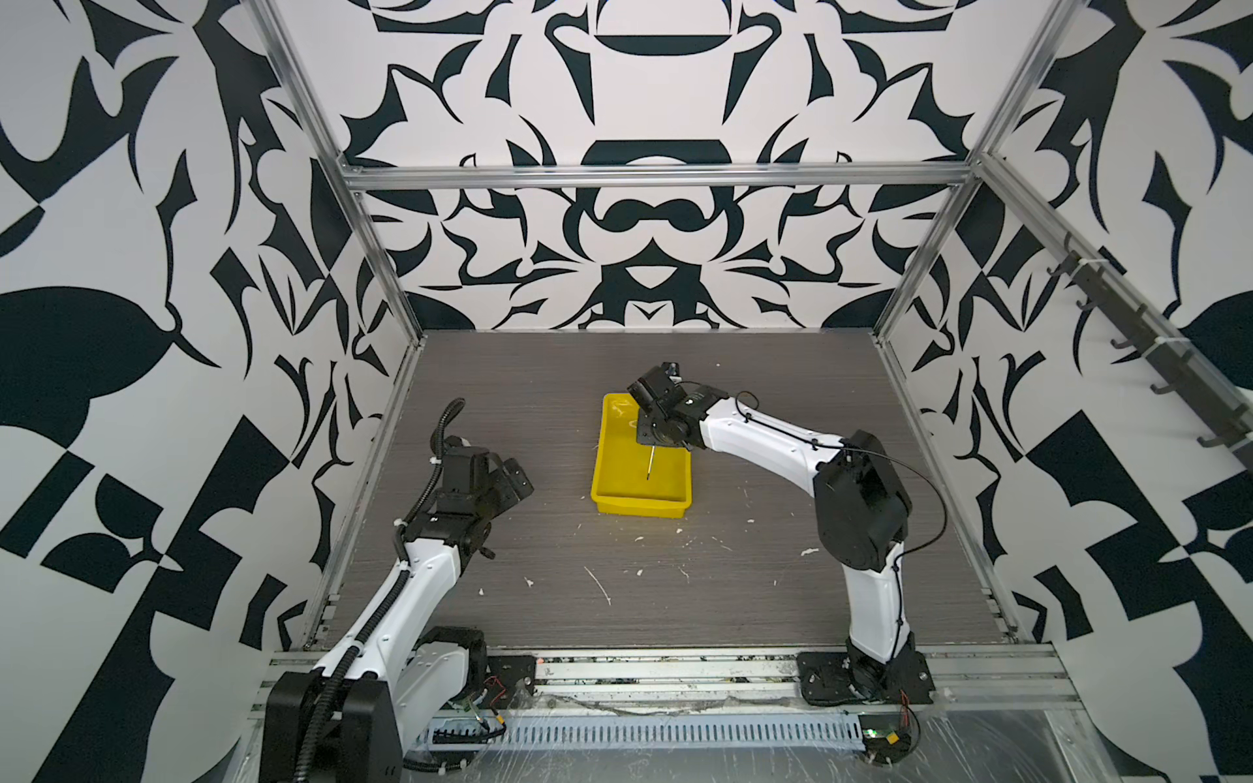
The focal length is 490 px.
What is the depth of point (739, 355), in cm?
126.2
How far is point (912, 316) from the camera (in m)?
1.168
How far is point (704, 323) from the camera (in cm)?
126.9
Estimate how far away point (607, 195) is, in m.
1.017
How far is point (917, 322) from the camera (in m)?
1.148
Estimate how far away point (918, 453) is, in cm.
102.5
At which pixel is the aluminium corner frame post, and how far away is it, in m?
(380, 262), 1.094 m
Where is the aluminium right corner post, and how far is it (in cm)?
(952, 210), 99.6 cm
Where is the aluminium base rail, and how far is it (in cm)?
(983, 677), 76.6 cm
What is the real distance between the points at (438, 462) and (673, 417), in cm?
32.5
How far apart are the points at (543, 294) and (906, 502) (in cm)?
90.1
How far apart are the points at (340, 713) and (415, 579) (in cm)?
14.2
